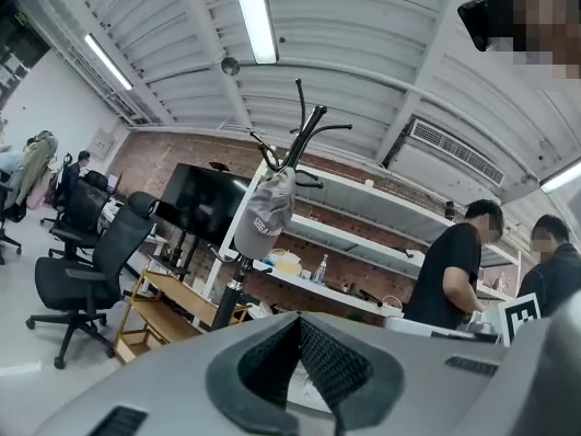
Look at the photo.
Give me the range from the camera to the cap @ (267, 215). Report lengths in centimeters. 39.4
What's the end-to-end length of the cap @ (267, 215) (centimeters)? 26.5
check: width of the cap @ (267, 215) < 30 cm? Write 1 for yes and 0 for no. 1
